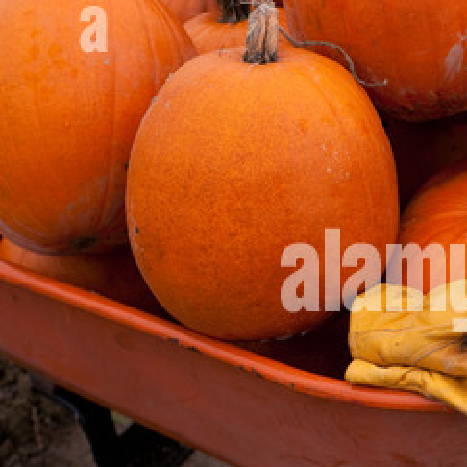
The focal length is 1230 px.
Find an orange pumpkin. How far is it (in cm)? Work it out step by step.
Pixel: (258, 191)
Edges: (216, 333), (273, 10)
Span in the image = sqrt((273 - 216)^2 + (333 - 10)^2) = 328 px
Actual span: about 26.8 cm
Distance = focal length * actual span / span in the image = 1230 * 26.8 / 328 = 100.5 cm
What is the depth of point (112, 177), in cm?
110.6
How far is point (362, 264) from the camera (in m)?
1.052
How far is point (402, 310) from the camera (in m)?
1.003
